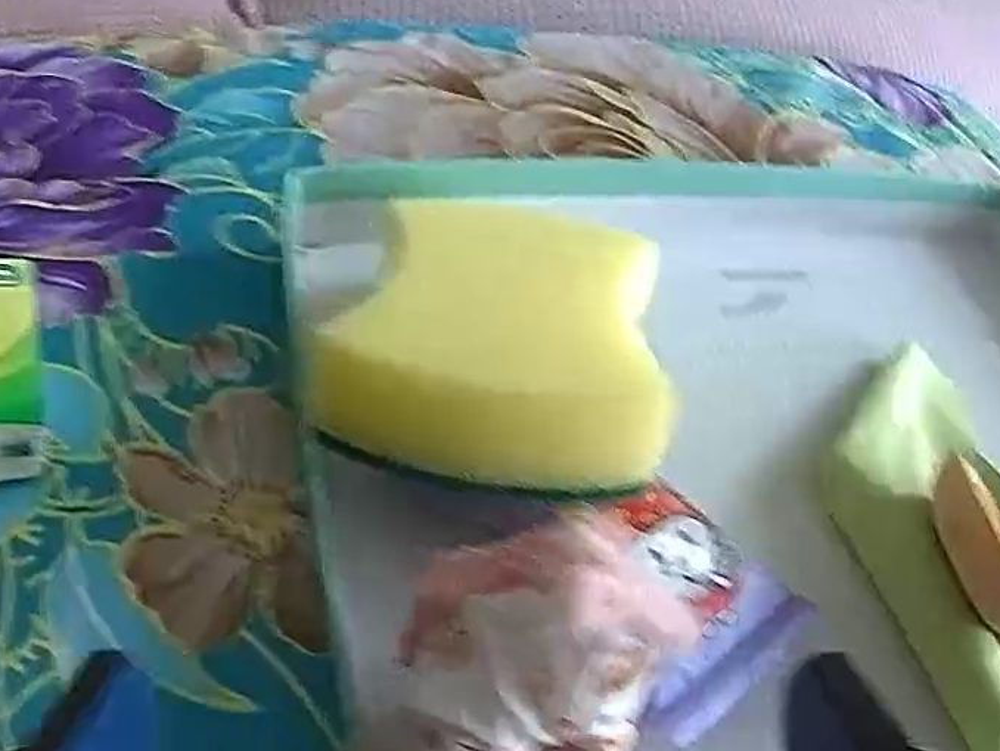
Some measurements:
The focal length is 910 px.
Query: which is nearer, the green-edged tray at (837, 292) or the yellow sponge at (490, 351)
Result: the yellow sponge
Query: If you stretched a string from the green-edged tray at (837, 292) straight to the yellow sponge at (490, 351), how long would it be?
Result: 167 mm
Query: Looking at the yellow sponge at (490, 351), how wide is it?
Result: 75 mm
